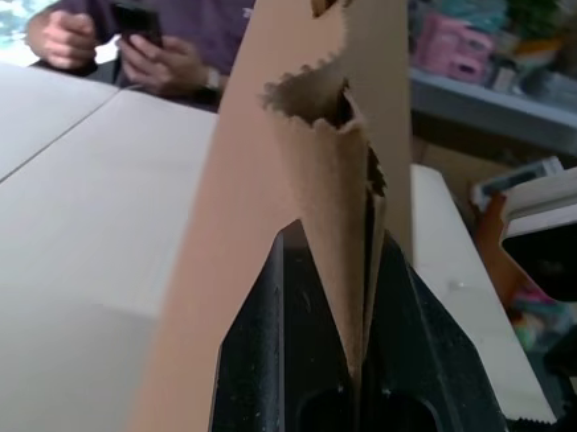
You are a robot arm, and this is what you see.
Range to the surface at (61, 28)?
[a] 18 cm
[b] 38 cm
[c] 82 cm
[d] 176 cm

c

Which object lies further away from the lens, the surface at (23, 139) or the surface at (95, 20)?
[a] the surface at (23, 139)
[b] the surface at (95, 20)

b

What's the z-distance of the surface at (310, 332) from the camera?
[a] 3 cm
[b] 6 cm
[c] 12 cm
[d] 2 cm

b

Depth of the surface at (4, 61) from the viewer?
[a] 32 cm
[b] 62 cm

b

